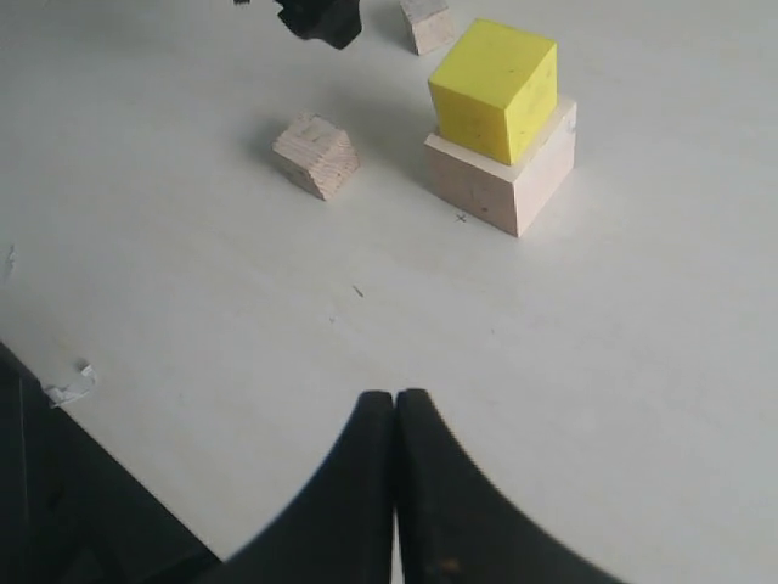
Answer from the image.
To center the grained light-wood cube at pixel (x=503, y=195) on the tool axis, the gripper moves 8.8 centimeters to the right and 2.9 centimeters down.
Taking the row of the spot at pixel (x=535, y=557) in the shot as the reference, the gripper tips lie above it.
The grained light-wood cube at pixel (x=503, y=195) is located 33.9 centimeters from the end effector's fingertips.
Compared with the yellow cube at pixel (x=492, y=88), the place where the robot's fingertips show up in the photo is lower.
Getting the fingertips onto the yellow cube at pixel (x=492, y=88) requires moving 6.8 centimeters to the right, 4.8 centimeters up and 29.0 centimeters forward.
